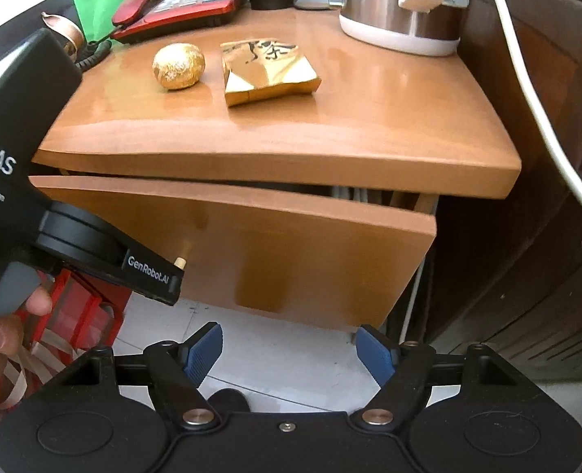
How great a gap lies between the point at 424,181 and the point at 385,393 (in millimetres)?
131

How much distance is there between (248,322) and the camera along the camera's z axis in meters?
0.576

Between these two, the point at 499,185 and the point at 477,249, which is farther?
the point at 477,249

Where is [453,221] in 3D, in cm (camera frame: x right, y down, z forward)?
(17.4, -1.8, 29.5)

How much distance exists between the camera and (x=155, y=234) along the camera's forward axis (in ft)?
0.726

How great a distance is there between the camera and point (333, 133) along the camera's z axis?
158 millimetres

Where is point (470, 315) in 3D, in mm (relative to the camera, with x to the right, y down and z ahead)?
(174, 74, 251)

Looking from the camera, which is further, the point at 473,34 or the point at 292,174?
the point at 473,34

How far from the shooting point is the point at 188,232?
0.211 metres

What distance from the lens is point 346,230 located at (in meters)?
0.172

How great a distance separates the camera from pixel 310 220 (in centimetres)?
17.2

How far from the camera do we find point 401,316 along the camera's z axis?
40.8 centimetres

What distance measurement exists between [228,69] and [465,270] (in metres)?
0.259

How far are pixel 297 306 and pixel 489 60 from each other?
287mm

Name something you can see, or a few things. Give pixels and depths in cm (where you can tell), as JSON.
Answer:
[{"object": "drawer", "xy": [270, 249], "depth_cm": 20.7}, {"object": "white cable", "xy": [532, 104]}, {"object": "red telephone", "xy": [189, 3], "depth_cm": 28.4}, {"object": "steel kettle", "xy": [403, 5], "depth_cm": 19.4}, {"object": "dark wooden cupboard", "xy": [532, 254], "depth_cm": 16.3}, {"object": "knob", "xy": [180, 262]}]

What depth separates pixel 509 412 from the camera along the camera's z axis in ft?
0.149

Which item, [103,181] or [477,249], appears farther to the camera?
[477,249]

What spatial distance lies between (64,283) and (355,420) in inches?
20.43
